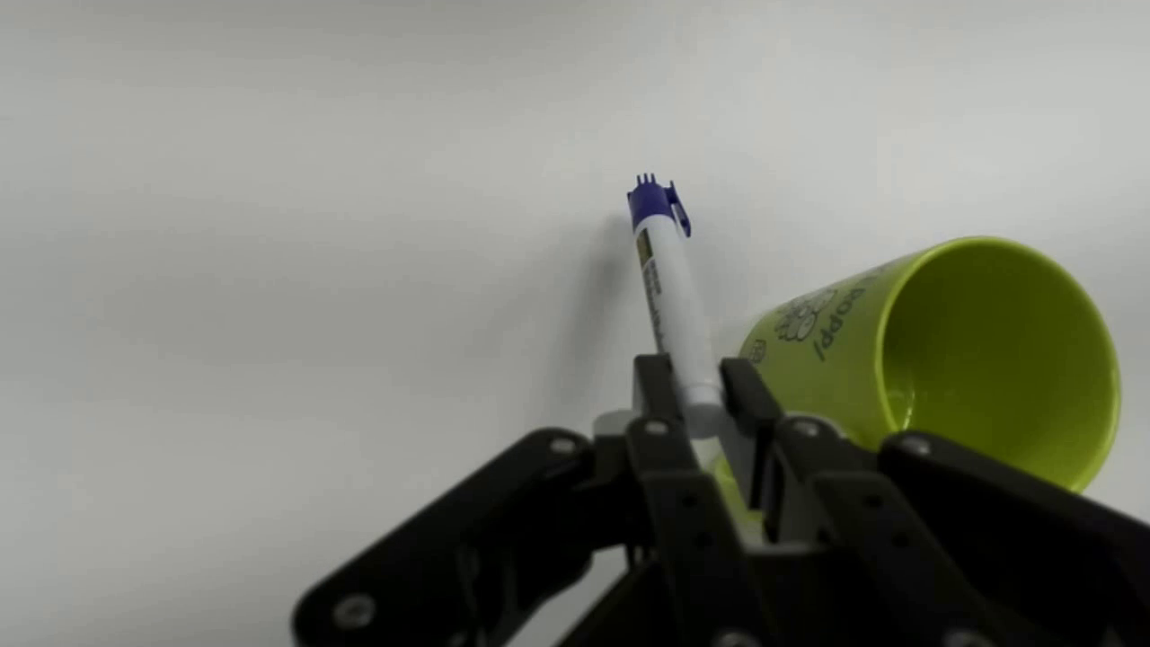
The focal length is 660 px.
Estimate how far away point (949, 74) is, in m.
0.325
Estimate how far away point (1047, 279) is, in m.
0.214
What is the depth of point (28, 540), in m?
0.220
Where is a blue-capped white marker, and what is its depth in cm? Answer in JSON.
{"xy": [660, 223], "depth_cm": 21.6}
